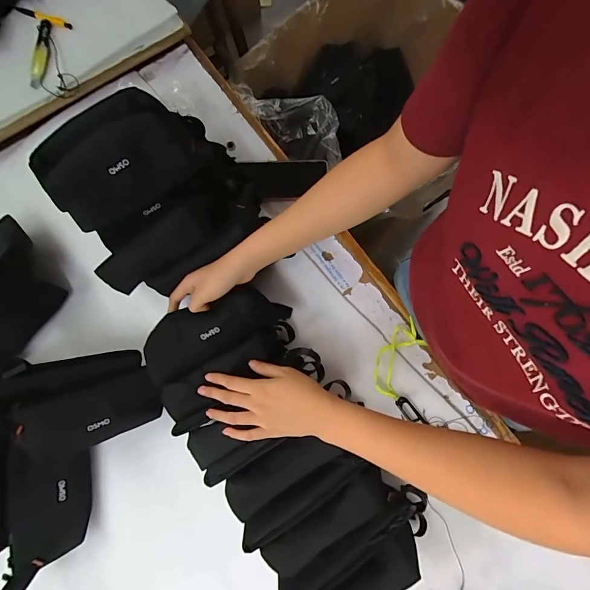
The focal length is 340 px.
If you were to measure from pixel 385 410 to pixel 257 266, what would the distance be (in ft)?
0.949

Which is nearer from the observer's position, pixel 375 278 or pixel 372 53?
pixel 375 278

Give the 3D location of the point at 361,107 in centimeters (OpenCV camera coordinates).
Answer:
(20.4, -57.3, 104.6)

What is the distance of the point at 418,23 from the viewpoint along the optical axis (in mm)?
1009

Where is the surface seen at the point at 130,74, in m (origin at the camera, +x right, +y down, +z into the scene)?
(-0.311, -0.418, 0.648)

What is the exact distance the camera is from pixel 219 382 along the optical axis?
452mm

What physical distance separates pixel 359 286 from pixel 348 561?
0.372 meters

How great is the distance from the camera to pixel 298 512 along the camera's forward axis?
42.1cm

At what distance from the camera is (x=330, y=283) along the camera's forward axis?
0.571m

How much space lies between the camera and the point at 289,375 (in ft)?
1.378

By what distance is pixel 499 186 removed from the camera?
22.3 centimetres

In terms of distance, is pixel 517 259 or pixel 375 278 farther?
pixel 375 278

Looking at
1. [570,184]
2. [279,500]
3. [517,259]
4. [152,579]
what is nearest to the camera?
[570,184]

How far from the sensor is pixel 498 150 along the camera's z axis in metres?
0.219

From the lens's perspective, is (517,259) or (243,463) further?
(243,463)

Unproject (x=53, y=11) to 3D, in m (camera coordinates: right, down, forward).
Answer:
(-0.452, -0.532, 0.642)

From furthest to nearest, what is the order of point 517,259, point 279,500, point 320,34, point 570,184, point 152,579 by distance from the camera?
1. point 320,34
2. point 152,579
3. point 279,500
4. point 517,259
5. point 570,184

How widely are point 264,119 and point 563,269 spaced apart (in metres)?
0.843

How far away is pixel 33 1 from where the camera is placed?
2.148 ft

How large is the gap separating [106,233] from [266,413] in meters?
0.317

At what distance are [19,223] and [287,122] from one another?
2.146 feet

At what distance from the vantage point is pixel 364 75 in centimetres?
107.4

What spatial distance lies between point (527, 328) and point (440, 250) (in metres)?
0.108
